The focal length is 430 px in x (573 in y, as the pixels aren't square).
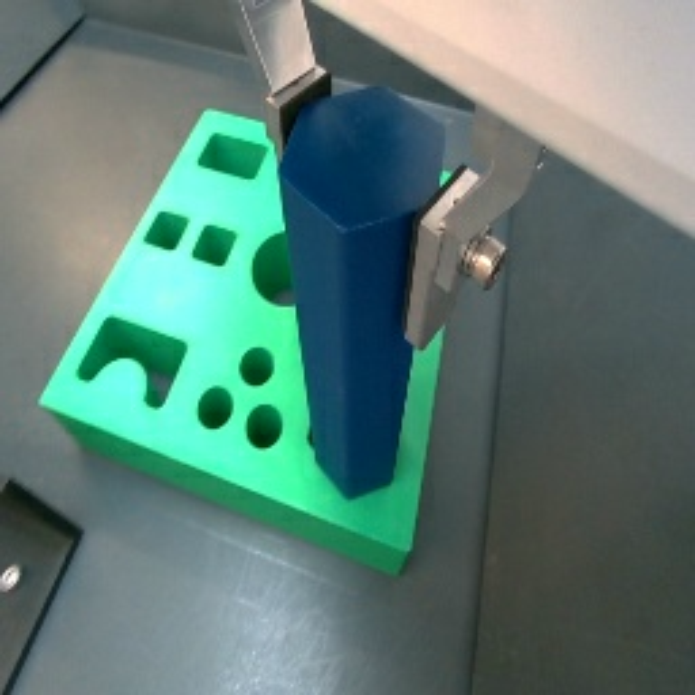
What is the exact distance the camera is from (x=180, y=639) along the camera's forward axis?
0.245 m

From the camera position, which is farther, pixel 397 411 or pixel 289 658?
pixel 289 658

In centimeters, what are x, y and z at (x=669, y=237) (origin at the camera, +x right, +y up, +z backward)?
(19.4, 4.9, -24.7)

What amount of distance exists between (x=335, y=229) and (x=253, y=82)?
42.4 cm

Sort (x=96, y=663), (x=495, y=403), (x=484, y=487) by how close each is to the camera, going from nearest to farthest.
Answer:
1. (x=96, y=663)
2. (x=484, y=487)
3. (x=495, y=403)

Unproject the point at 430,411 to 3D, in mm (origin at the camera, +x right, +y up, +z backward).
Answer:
(54, -29, -253)

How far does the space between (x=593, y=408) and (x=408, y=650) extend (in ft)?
0.494

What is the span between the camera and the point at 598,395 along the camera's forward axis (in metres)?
0.246

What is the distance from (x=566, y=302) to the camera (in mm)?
293

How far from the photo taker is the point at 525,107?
70 mm

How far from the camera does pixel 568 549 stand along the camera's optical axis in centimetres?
22.3

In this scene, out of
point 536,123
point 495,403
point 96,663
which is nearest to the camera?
point 536,123

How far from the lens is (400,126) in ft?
0.425

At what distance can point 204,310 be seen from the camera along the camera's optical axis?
28.0 centimetres

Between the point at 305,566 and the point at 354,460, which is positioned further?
the point at 305,566

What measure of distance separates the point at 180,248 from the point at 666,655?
12.51 inches

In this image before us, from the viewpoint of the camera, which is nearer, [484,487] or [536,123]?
[536,123]

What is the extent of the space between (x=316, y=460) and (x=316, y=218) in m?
0.140

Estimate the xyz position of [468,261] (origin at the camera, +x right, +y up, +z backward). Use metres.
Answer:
(0.033, 0.016, -0.109)

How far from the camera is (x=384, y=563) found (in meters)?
0.248

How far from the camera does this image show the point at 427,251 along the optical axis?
0.364 ft

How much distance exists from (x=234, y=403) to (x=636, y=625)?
21.7 cm

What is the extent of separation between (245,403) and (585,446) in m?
0.197
